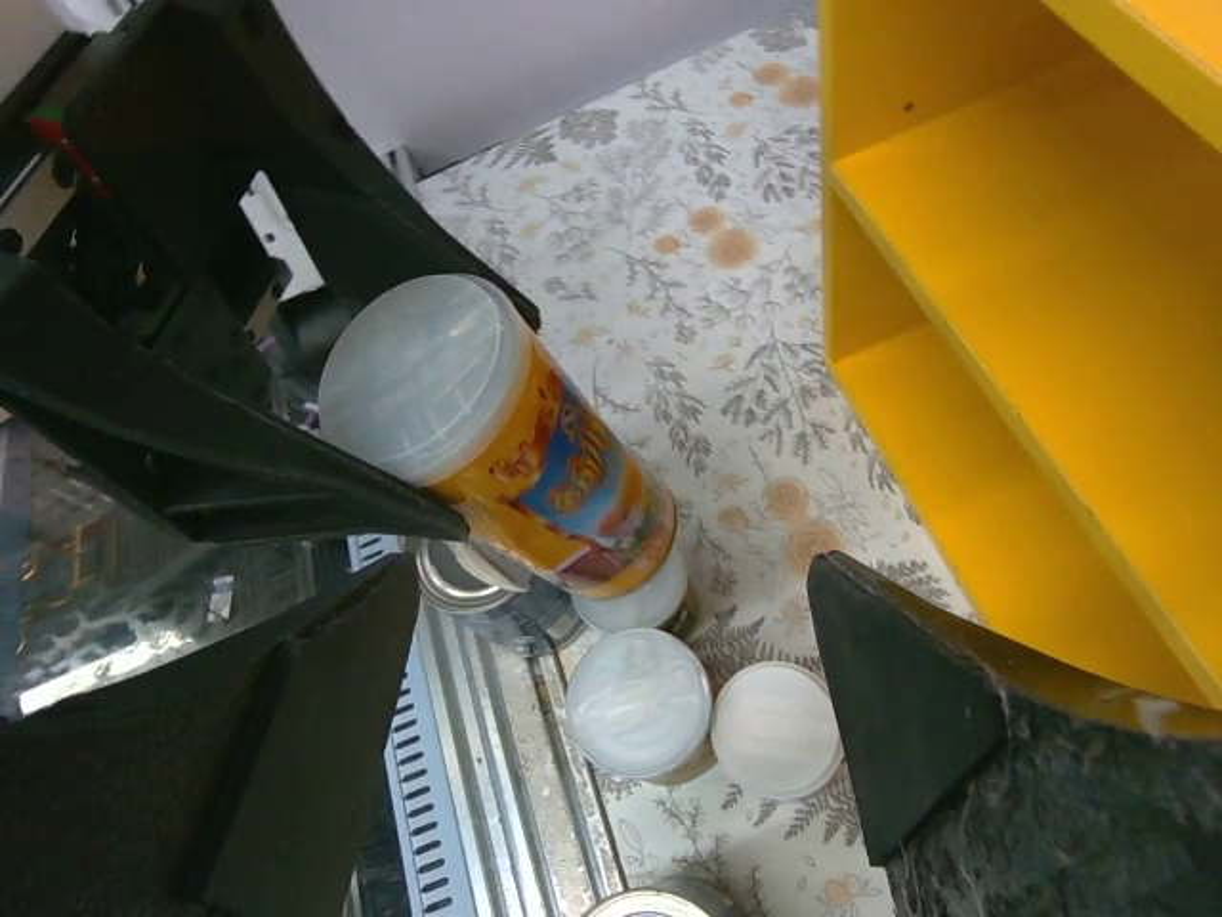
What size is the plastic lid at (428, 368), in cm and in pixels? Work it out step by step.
Physical size ≈ 6.0 cm
Endpoints: (371, 464), (480, 282)
Size in pixels = √((480 - 371)² + (464 - 282)²) = 212 px
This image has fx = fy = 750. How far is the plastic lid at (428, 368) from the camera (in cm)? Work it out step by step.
Depth = focal length · physical size / size in pixels = 750 · 6.0 / 212 = 21.2 cm
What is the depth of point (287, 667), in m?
0.091
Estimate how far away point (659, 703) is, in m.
0.378
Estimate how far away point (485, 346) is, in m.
0.201
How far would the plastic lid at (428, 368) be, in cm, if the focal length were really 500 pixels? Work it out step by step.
Depth = focal length · physical size / size in pixels = 500 · 6.0 / 212 = 14.2 cm
